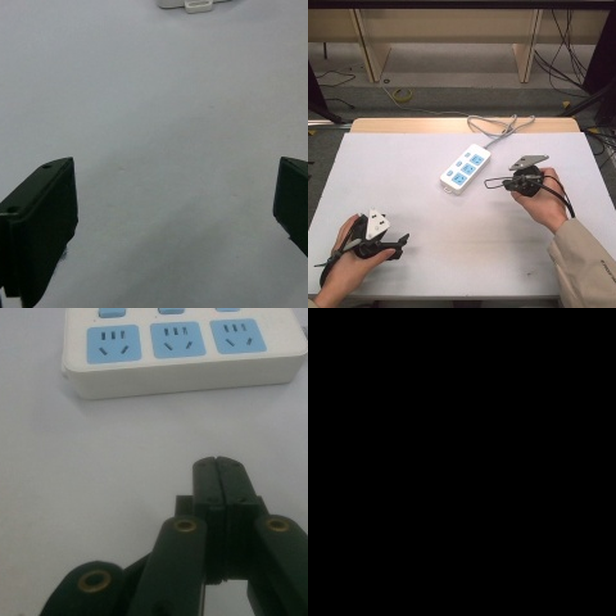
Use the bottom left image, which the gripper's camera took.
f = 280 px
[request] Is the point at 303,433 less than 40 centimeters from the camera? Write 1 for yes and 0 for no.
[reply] 1
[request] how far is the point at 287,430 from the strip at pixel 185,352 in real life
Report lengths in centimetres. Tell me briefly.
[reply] About 8.8 centimeters.
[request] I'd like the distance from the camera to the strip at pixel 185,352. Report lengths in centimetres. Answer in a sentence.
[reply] That's 18.2 centimeters.
